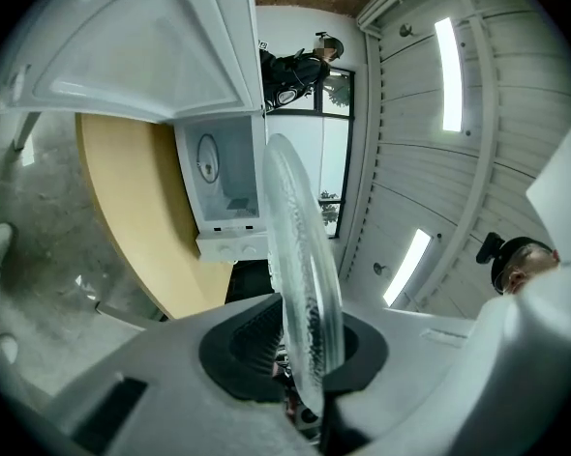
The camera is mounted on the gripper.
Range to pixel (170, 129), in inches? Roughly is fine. approx. 11 in
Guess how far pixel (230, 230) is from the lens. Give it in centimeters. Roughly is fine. approx. 42 cm
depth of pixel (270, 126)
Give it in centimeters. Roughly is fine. approx. 198 cm
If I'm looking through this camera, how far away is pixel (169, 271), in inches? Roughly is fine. approx. 12 in
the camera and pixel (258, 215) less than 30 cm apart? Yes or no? no
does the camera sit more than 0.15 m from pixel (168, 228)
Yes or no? yes
